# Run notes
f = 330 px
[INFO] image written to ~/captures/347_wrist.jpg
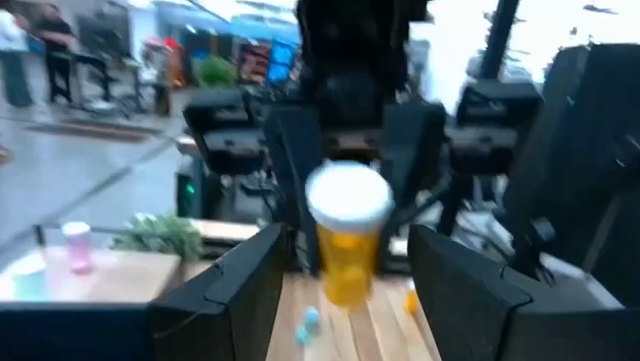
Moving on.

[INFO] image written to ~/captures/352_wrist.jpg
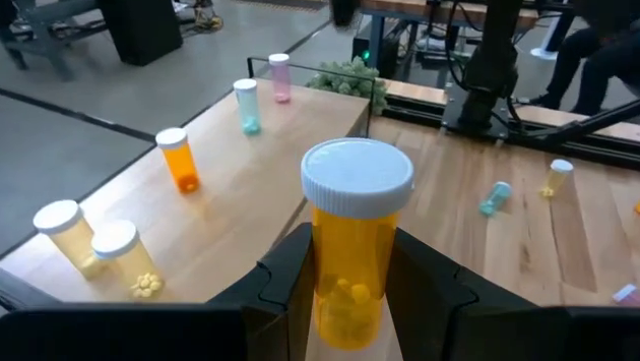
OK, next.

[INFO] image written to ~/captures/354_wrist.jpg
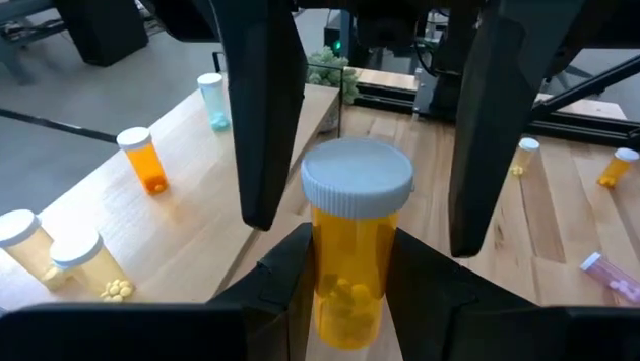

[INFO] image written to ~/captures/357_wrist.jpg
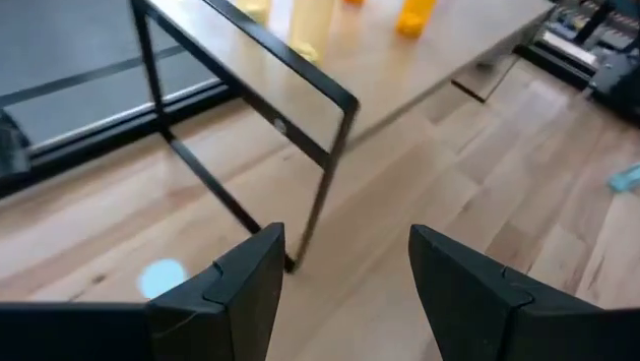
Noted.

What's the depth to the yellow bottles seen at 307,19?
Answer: around 0.190 m
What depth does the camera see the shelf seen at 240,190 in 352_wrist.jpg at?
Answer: around 0.328 m
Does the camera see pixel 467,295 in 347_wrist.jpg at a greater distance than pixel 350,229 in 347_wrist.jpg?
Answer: nope
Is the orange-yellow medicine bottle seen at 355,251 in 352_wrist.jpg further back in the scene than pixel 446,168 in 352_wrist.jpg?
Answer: nope
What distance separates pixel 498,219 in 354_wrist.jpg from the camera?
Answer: around 0.471 m
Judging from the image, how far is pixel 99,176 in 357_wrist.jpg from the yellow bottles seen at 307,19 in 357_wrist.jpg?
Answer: around 0.243 m
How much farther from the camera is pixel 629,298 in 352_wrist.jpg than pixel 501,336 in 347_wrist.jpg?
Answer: 0.317 m
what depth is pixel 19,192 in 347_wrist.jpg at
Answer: around 2.566 m
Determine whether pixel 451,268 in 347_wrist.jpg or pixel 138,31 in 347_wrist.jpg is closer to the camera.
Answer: pixel 451,268 in 347_wrist.jpg
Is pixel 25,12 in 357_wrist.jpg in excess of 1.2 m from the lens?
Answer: yep
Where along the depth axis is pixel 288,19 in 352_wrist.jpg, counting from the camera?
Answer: around 3.861 m
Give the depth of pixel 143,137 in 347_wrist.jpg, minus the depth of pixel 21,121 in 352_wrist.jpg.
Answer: 2.138 m
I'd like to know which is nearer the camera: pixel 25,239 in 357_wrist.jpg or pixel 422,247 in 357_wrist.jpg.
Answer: pixel 422,247 in 357_wrist.jpg
